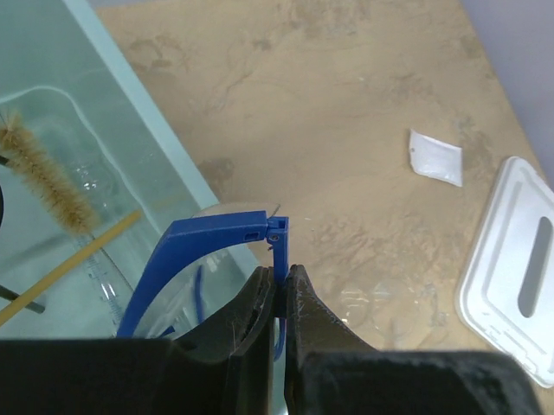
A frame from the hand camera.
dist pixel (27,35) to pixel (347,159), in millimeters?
approx. 314 millimeters
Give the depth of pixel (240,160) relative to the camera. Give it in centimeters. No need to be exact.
approx. 38 centimeters
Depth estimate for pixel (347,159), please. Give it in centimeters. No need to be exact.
approx. 44 centimeters
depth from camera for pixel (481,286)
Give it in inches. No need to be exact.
approx. 18 inches
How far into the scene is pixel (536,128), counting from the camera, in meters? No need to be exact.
approx. 0.60 meters
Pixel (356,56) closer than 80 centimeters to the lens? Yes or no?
yes
